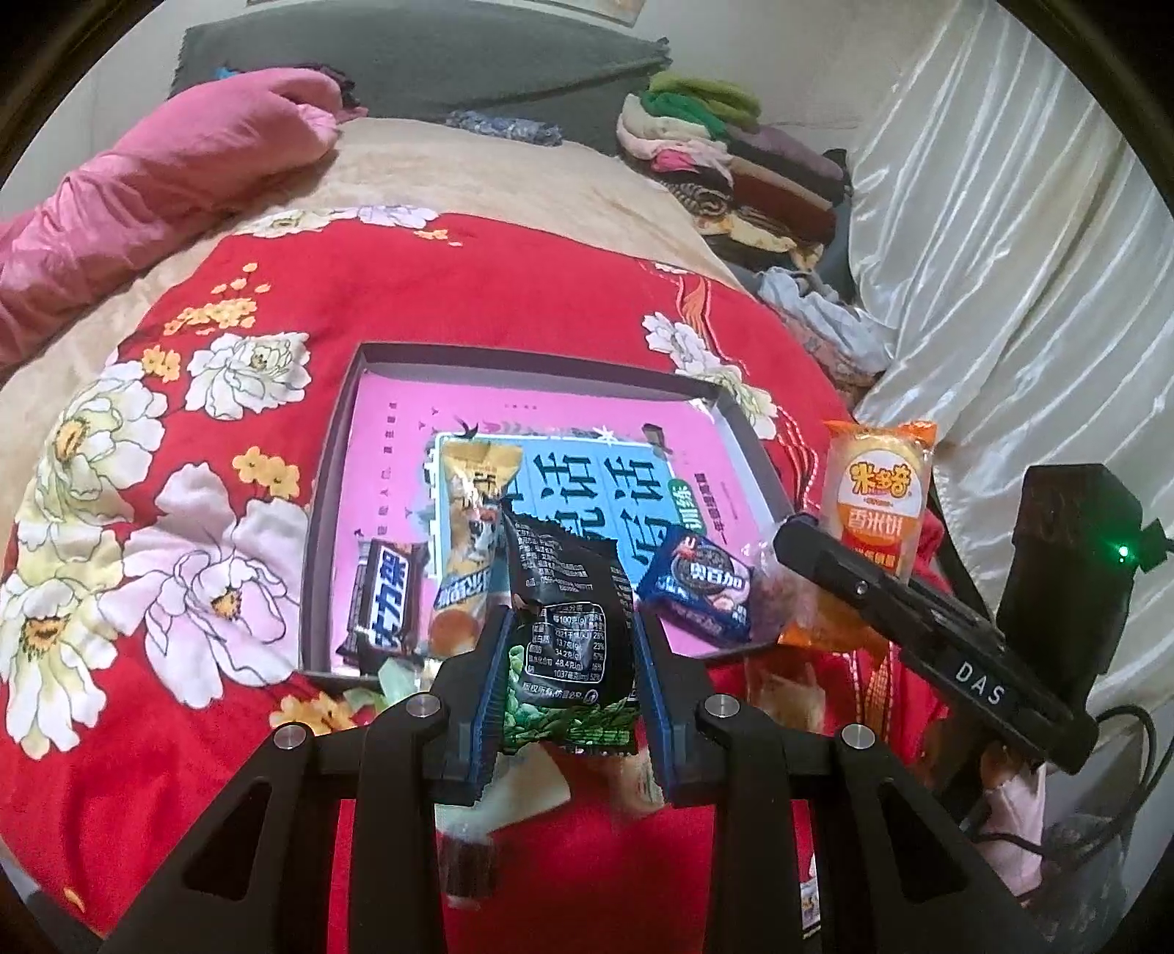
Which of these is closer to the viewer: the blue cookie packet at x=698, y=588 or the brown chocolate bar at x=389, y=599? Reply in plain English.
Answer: Of the brown chocolate bar at x=389, y=599 and the blue cookie packet at x=698, y=588, the one nearer the lens is the brown chocolate bar.
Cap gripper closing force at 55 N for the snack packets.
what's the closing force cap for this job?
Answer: 55 N
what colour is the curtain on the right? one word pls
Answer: White
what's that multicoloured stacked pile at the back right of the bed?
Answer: folded clothes or fabric
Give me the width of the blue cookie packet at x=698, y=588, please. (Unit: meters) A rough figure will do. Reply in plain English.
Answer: For the blue cookie packet at x=698, y=588, the width is 0.05 m.
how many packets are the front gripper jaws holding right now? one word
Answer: One
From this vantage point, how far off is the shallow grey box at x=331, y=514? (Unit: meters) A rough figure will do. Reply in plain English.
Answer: The distance from the camera to the shallow grey box at x=331, y=514 is 0.22 m.
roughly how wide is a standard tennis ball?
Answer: A standard tennis ball is about 6.7 cm in diameter.
